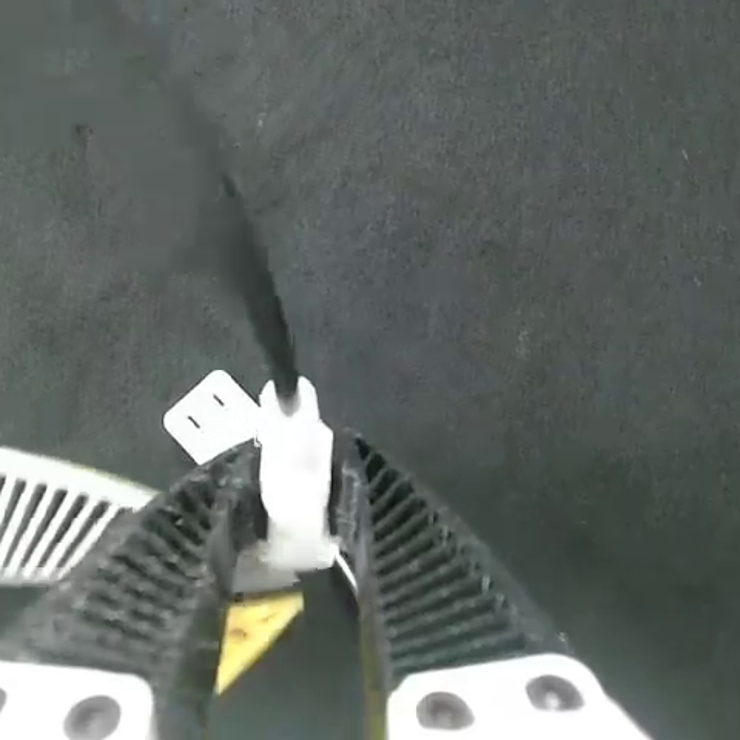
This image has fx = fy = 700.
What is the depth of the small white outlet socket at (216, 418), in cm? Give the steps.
Actual size ≈ 3.2 cm
Edge pixels: (183, 448), (245, 393)
Apparent size = √((245 - 183)² + (448 - 393)²) = 83 px
Distance = focal length · actual size / apparent size = 700 · 3.2 / 83 = 27.0 cm
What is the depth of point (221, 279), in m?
0.279
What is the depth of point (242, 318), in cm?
27.7
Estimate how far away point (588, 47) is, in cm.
30.4
